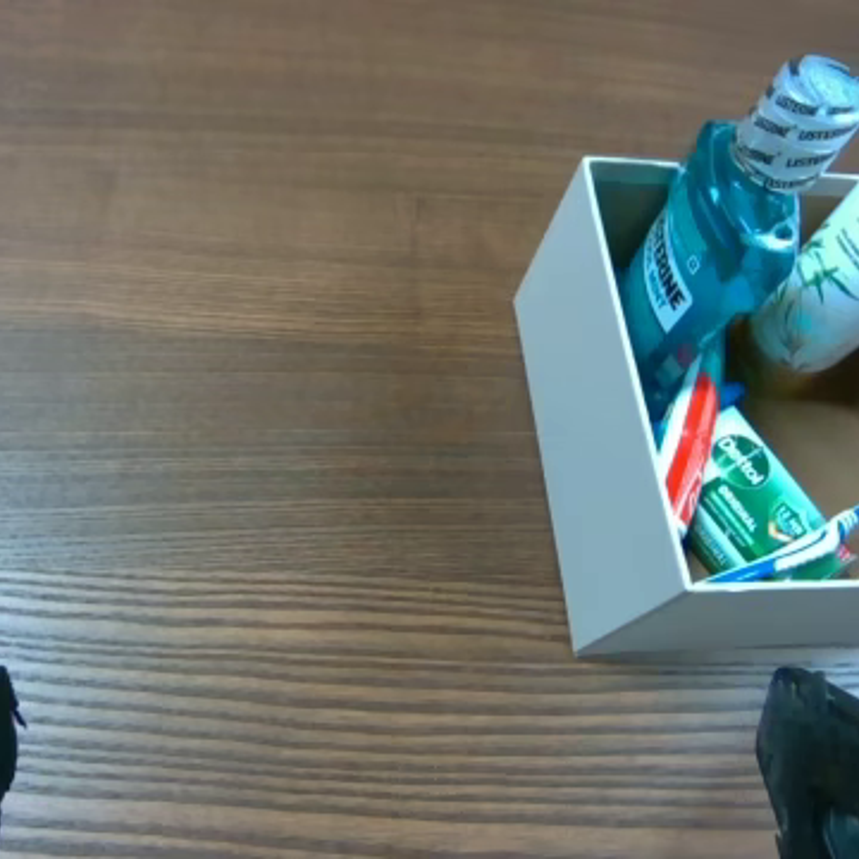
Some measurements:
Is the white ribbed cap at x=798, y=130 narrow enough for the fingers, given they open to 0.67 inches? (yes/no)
no

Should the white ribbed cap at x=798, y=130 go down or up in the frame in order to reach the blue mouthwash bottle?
down

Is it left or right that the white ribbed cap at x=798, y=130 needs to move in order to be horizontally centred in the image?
left

